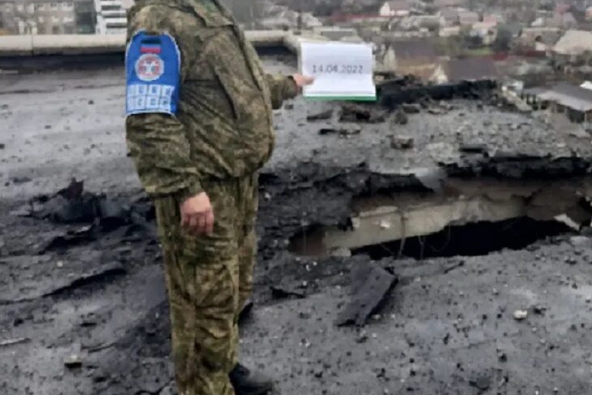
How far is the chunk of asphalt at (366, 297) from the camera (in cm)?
339.1
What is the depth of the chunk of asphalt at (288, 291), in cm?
344.9
